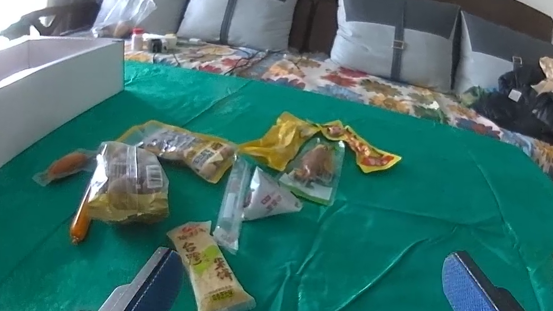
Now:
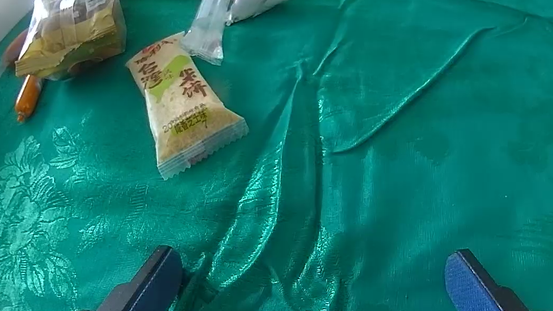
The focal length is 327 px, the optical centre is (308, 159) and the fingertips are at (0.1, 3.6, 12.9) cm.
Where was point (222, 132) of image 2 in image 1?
[240, 305]
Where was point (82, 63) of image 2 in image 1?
[134, 222]
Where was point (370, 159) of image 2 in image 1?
out of view
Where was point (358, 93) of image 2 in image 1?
[323, 290]
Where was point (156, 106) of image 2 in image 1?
[198, 280]
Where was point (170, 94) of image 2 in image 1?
[208, 274]
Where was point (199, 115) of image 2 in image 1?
[228, 293]
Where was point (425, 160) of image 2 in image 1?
out of view
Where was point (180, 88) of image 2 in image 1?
[215, 271]
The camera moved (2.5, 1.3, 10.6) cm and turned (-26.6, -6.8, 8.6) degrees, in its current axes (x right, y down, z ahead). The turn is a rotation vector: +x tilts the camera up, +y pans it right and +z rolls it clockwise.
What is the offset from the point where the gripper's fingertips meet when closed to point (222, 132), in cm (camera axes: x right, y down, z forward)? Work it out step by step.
Match in image 1: (240, 305)
Lens distortion: significant, but it mostly cancels in the depth
Without the rotation = (240, 305) rotated by (26.6, 6.8, -8.6) degrees = (294, 149)
Shift in x = 294 - 222 = 72 px
Pixels from centre = 294 - 308 = -14 px
Depth = (focal length * move right - pixels from centre * move ahead) / shift = (327 * 2.5 - (-14) * 10.6) / 72 = (817.5 - (-148.4)) / 72 = 965.9 / 72 = 13.4 cm
Right of the camera = (x - centre x) * depth / focal length = (222 - 308) * 13.4 / 327 = -3.5 cm
Down from the camera = (y - centre y) * depth / focal length = (132 - 159) * 13.4 / 327 = -1.1 cm
Offset = (right, down, depth) - fingertips = (-3.5, -1.1, 13.4) - (0.1, 3.6, 12.9) = (-3.6, -4.7, 0.5) cm
Between the fingers? no
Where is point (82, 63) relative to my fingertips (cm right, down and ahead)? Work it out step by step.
Match in image 1: (134, 222)
Lens distortion: too large to triangulate
Depth by eye ≈ 16.9 cm
Right of the camera ≈ -14.8 cm
Down from the camera ≈ -6.3 cm
Offset = (right, down, depth) - fingertips = (-14.8, -6.3, 16.9) - (0.1, 3.6, 12.9) = (-14.9, -9.9, 4.0) cm
Between the fingers? no
